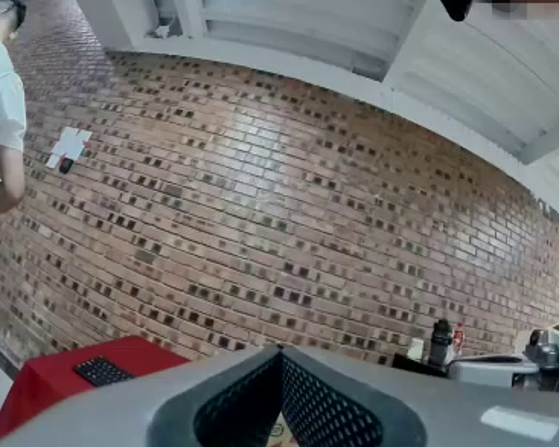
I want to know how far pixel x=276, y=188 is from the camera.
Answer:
Roughly 117.7 centimetres from the viewpoint.
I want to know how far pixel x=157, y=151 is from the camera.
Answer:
Roughly 118.6 centimetres from the viewpoint.
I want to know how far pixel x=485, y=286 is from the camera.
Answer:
Roughly 112.6 centimetres from the viewpoint.
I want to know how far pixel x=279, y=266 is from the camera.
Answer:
Roughly 107.1 centimetres from the viewpoint.
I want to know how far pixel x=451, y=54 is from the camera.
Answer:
Roughly 119.5 centimetres from the viewpoint.
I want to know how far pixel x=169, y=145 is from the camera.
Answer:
Roughly 120.2 centimetres from the viewpoint.
